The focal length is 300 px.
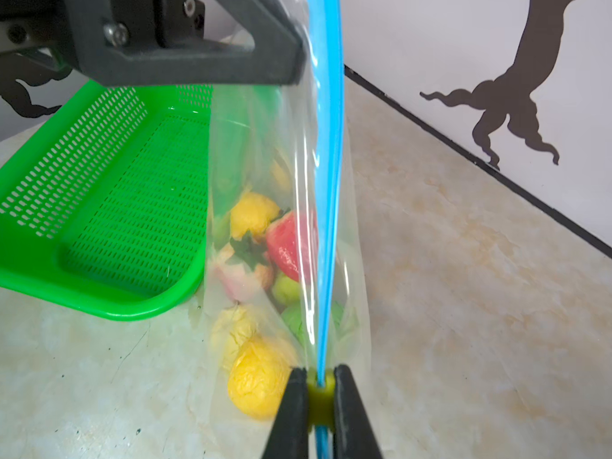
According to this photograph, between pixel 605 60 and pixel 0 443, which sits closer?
pixel 0 443

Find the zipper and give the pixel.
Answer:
[328,142]

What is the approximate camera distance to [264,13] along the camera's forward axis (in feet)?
0.293

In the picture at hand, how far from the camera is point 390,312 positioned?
0.391 meters

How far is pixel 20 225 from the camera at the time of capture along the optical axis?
37.3 centimetres

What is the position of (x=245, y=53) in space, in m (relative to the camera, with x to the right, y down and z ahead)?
(-0.020, -0.055, 0.098)

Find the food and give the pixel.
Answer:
[289,243]

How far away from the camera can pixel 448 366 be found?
1.192ft

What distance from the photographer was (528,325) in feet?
1.270

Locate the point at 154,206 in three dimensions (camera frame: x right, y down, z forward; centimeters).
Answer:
(-21.9, -3.3, 44.9)

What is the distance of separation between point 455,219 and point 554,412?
245 mm

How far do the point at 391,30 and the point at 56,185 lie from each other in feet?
1.884

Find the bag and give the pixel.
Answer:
(246,142)

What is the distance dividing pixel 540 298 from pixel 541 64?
310mm

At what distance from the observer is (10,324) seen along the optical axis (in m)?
0.376

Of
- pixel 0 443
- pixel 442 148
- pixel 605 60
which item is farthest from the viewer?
pixel 442 148

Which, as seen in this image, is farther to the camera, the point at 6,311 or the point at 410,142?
the point at 410,142

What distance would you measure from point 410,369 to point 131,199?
437 millimetres

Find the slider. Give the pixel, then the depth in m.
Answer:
(319, 395), 0.086 m

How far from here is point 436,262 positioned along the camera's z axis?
0.424m

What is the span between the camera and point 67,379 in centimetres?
35.2
